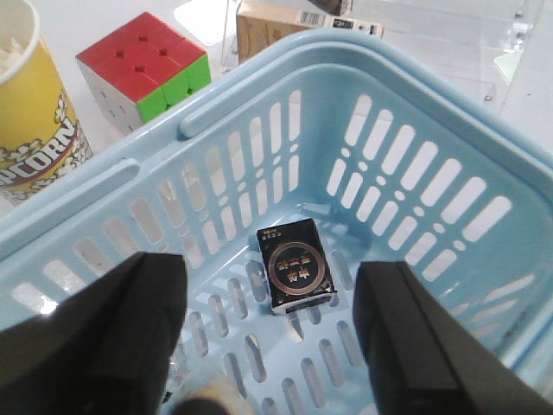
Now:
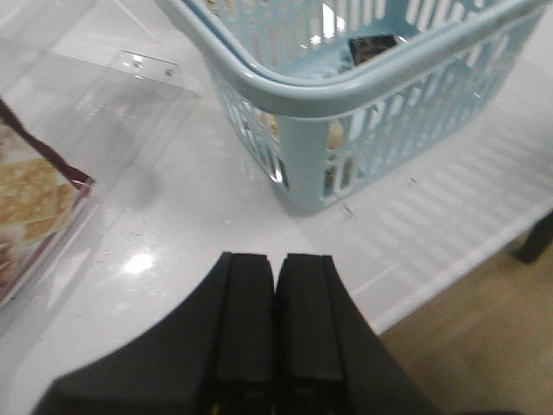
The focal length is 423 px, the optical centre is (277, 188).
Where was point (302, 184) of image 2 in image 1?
out of view
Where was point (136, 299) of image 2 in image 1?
out of view
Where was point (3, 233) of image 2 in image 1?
out of view
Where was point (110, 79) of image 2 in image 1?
out of view
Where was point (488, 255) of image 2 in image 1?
out of view
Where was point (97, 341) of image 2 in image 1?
out of view
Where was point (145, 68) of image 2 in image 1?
out of view
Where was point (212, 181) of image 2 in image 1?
out of view
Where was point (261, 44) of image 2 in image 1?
hidden
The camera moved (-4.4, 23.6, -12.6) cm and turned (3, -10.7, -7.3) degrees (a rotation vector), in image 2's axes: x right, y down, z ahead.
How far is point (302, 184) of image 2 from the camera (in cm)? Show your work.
In image 1: out of view, so can't triangulate
Estimated depth: about 36.2 cm
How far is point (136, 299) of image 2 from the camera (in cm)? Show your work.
In image 1: out of view, so can't triangulate
Estimated depth: about 37.3 cm
